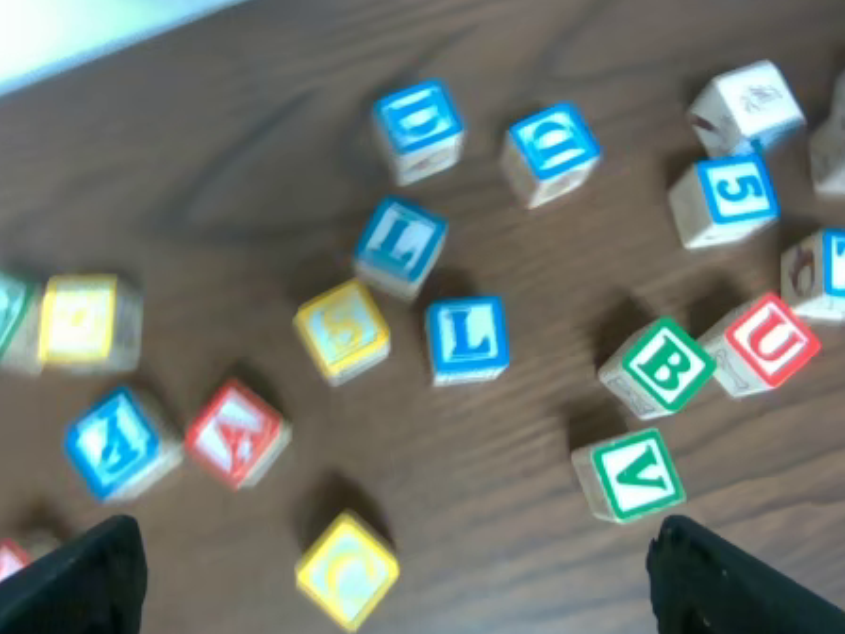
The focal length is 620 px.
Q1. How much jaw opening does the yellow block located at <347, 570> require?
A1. 1.2 inches

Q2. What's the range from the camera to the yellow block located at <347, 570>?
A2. 9.1 inches

